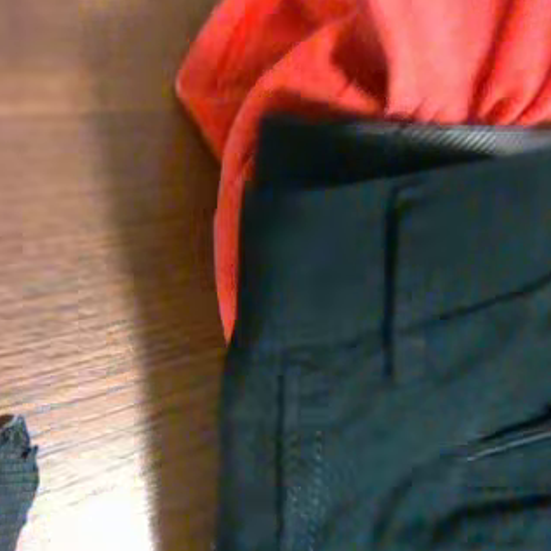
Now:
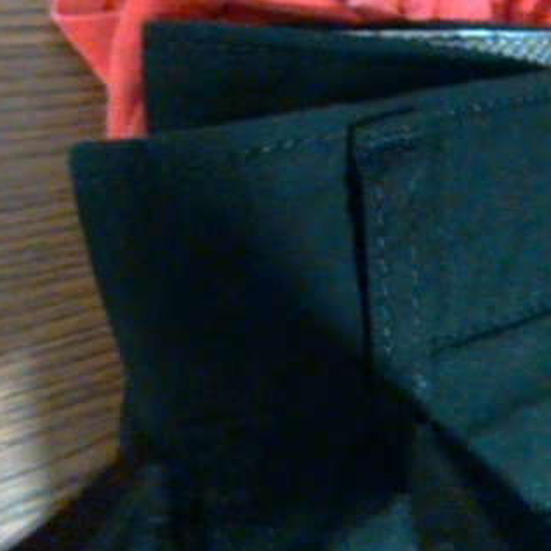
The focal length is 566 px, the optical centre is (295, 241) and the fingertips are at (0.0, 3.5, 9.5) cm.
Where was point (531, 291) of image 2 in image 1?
[480, 290]
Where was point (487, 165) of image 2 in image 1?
[461, 214]
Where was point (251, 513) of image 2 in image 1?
[319, 399]
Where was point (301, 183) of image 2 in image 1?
[359, 216]
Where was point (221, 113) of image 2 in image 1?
[312, 175]
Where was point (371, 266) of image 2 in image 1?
[391, 266]
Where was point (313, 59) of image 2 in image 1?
[366, 146]
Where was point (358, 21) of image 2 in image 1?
[389, 122]
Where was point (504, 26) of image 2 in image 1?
[471, 128]
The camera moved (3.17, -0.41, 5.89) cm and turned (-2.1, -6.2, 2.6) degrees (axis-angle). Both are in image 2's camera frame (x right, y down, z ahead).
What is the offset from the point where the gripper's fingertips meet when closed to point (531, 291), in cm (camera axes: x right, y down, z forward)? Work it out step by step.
Match in image 1: (480, 290)
Lens distortion: small
With the camera's turn undone = (480, 290) rotated by (2.1, 6.2, -2.6) degrees = (552, 261)
Shift in y = 261 − 291 = -30 px
Pixels from centre = 261 − 241 = 20 px
Depth = (focal length × move down − pixels from centre × move ahead) ÷ shift = (566 × (-0.41) − 20 × 5.89) ÷ (-30) = (-232.06 − 117.8) ÷ (-30) = -349.86 ÷ (-30) = 11.7 cm
Right of the camera = (x − centre x) × depth ÷ focal length = (531 − 295) × 11.7 ÷ 566 = 4.9 cm
Down from the camera = (y − centre y) × depth ÷ focal length = (291 − 241) × 11.7 ÷ 566 = 1.0 cm
From the fingertips = (right, down, depth) − fingertips = (4.9, 1.0, 11.7) − (0.0, 3.5, 9.5) = (4.9, -2.5, 2.2) cm
Between the fingers? no
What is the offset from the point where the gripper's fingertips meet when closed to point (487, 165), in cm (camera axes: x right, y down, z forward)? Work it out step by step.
Match in image 1: (461, 214)
Lens distortion: small
With the camera's turn undone = (461, 214) rotated by (2.1, 6.2, -2.6) degrees = (529, 182)
Shift in x = 529 − 487 = 42 px
Pixels from centre = 529 − 295 = 234 px
Depth = (focal length × move right − pixels from centre × move ahead) ÷ shift = (566 × 3.17 − 234 × 5.89) ÷ 42 = (1794.22 − 1378.26) ÷ 42 = 415.96 ÷ 42 = 9.9 cm
Right of the camera = (x − centre x) × depth ÷ focal length = (487 − 295) × 9.9 ÷ 566 = 3.4 cm
Down from the camera = (y − centre y) × depth ÷ focal length = (165 − 241) × 9.9 ÷ 566 = -1.3 cm
From the fingertips = (right, down, depth) − fingertips = (3.4, -1.3, 9.9) − (0.0, 3.5, 9.5) = (3.4, -4.8, 0.4) cm
Between the fingers? no
